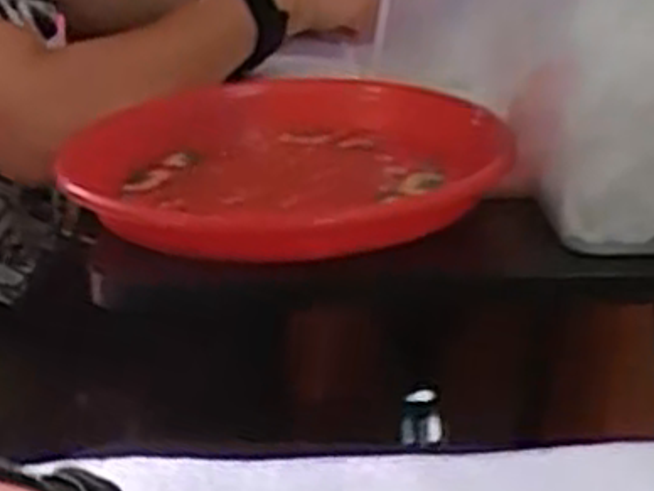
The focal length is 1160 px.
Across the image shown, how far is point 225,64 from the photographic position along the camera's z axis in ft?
2.533

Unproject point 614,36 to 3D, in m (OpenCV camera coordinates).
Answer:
(0.154, -0.112, 0.638)

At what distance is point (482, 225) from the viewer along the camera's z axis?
57.5cm

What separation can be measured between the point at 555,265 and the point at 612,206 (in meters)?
0.041

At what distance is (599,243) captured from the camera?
55.8 cm

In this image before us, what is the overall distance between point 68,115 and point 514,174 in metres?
0.286

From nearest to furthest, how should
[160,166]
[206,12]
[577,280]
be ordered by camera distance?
[577,280]
[160,166]
[206,12]

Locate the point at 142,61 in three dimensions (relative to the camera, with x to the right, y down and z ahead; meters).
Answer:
(-0.117, -0.116, 0.731)

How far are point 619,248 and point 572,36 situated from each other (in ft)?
0.562

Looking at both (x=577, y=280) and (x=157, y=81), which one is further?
(x=157, y=81)

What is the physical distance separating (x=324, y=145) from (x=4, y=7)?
0.223m

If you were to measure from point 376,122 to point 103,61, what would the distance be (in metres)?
0.179

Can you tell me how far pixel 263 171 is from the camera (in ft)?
2.179

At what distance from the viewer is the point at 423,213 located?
1.792 ft

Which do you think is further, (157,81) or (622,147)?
(157,81)

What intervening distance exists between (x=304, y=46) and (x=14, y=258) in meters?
0.272

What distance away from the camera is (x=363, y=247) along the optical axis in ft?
1.792

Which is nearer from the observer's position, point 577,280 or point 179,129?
point 577,280

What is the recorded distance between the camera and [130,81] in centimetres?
71.6

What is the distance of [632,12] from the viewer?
62.0 centimetres

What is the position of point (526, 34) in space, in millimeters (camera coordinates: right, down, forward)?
(136, -144, 808)

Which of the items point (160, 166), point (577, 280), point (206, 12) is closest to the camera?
point (577, 280)

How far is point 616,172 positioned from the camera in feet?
1.801
